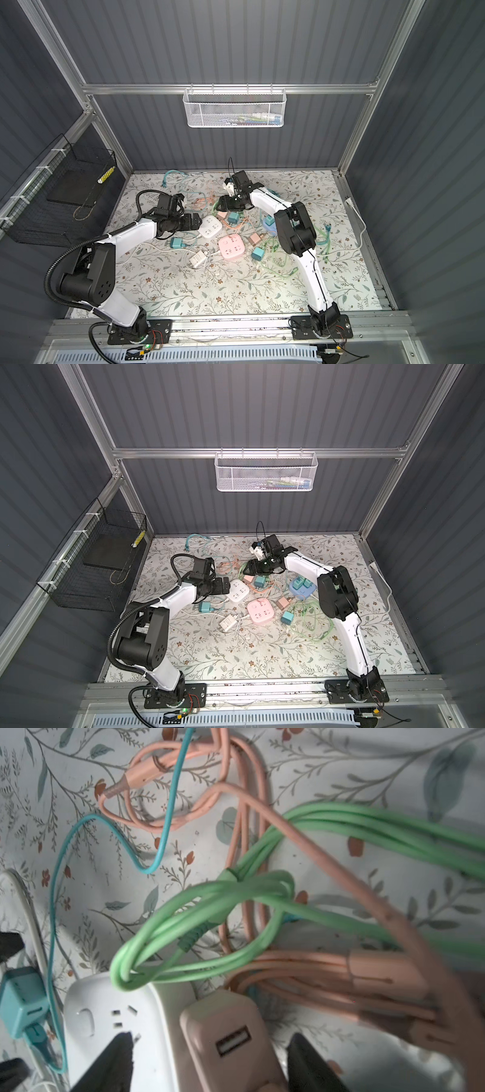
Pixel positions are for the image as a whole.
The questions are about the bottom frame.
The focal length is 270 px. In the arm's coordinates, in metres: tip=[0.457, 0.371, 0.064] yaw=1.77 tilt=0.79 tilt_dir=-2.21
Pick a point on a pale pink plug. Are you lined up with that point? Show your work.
Pale pink plug: at (239, 1055)
Where the gripper would land, going straight down: (208, 1045)
Offset right in the picture ≈ 0.008 m
Offset up in the picture ≈ -0.004 m
Picture right, in the arm's axes = (cos(yaw), sin(yaw)) = (cos(1.77), sin(1.77)) = (-0.198, 0.980)
Picture up, in the arm's axes = (-sin(yaw), cos(yaw)) = (-0.980, -0.198)
Move = offset right × picture right + offset up × picture up = 0.008 × (-0.198, 0.980) + (-0.004) × (-0.980, -0.198) = (0.002, 0.009) m
Goal = tip + move = (0.457, 0.371) + (0.002, 0.009) = (0.459, 0.380) m
Distance to move = √(0.002² + 0.009²) = 0.009 m
Lined up (within 0.02 m)? 0.009 < 0.02, so yes
